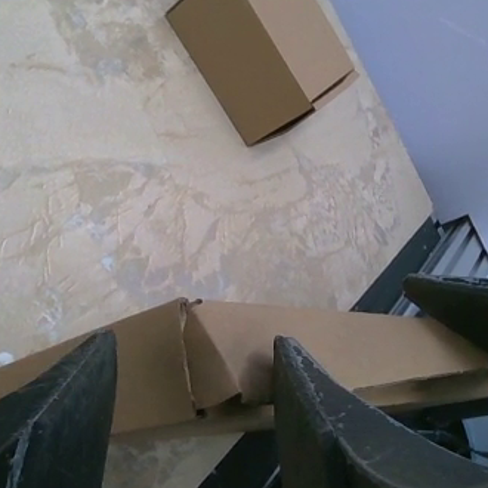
The left-right offset of the small compact brown cardboard cube at pixel <252, 27> with respect to the end effector is 1.1 inches to the right.
The along-axis distance from the fingertips to the small compact brown cardboard cube at pixel <252, 27> works out to 11.1 inches.
The distance from the fingertips to the box at pixel <195, 360> is 0.2 inches.
